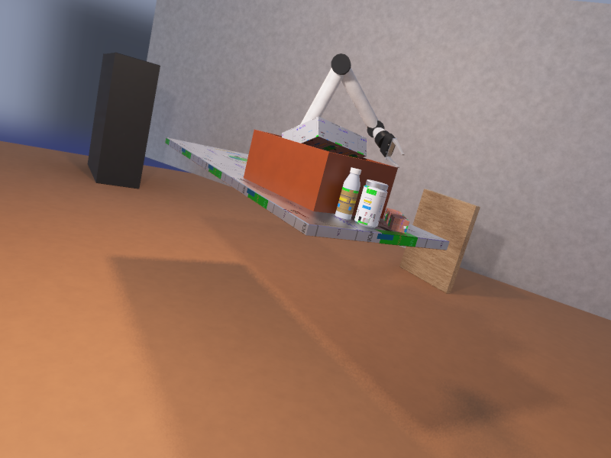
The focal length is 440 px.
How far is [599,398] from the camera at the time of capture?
2186 mm

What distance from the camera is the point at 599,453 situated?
66.82 inches

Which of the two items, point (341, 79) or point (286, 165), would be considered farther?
point (341, 79)

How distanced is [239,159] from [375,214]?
1085mm

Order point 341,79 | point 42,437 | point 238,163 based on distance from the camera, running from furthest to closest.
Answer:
point 238,163
point 341,79
point 42,437

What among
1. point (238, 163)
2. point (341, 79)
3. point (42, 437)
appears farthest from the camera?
point (238, 163)

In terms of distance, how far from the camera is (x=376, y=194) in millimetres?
1181

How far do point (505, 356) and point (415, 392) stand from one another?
89.8cm

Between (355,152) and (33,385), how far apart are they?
3.951ft

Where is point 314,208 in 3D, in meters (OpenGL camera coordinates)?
(0.025, 0.059, -1.229)

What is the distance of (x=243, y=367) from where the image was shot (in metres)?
1.649

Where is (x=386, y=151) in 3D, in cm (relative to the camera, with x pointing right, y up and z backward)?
(33.2, 32.0, -180.7)

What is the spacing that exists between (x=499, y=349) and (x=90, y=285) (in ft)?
7.106

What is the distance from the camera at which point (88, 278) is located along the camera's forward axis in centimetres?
204.3

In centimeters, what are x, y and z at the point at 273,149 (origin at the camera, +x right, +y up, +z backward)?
(-10.1, 25.1, -139.4)

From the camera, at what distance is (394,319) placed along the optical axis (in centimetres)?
251.7

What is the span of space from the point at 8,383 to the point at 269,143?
1.047m

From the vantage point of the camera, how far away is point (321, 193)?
1.229m

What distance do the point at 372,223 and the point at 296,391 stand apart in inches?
29.43

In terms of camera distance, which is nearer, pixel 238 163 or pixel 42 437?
pixel 42 437

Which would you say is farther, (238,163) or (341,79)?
(238,163)

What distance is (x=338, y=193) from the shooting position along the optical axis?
1.268 m

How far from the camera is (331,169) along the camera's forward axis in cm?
122.1
